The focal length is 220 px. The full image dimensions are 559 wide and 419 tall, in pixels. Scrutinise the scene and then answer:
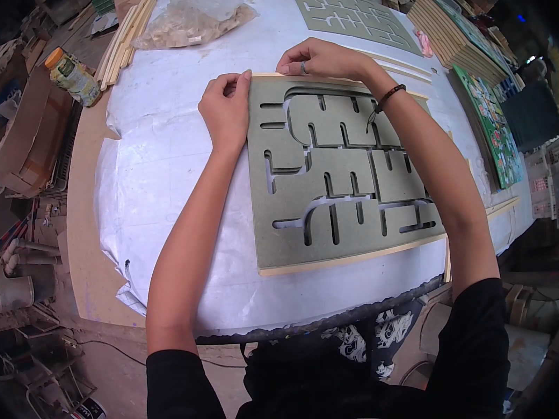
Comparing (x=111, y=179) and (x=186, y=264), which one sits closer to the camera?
(x=186, y=264)

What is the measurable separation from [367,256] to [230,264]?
0.194m

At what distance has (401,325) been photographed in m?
0.398

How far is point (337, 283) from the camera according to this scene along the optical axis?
0.320m

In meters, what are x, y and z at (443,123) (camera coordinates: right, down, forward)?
(0.426, -0.218, 0.400)

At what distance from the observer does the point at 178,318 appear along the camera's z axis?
215 millimetres

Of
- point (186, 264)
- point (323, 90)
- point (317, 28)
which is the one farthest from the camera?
point (317, 28)

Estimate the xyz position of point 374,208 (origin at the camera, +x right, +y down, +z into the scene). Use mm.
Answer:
(145, -1, 306)

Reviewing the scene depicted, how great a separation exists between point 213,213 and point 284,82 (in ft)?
0.771

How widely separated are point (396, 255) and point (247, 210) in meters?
0.271

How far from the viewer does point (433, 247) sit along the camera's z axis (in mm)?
350

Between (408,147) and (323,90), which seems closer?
(408,147)

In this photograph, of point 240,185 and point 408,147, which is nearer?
point 408,147

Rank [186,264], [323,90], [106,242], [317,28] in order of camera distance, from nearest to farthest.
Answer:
[186,264], [106,242], [323,90], [317,28]

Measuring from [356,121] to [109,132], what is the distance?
0.446 m

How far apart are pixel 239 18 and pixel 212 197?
42.0cm

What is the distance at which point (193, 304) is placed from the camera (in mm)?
242

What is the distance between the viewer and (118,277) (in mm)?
257

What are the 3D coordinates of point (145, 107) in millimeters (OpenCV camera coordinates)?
(-238, -183, 298)

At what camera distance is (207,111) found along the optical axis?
263 millimetres

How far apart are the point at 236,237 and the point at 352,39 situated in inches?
21.15

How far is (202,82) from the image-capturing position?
1.043ft

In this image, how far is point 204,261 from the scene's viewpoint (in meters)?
0.258
